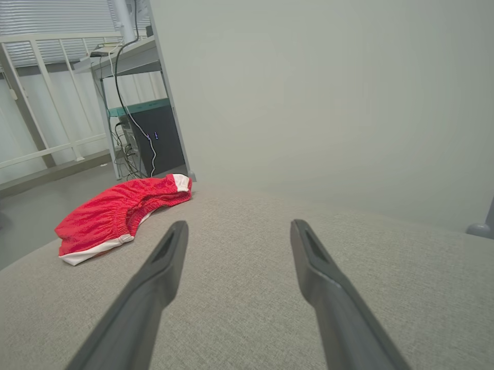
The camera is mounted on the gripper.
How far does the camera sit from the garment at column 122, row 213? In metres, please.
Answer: 0.403 m or so.
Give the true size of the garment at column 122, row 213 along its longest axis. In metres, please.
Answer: Best guess, 0.246 m.
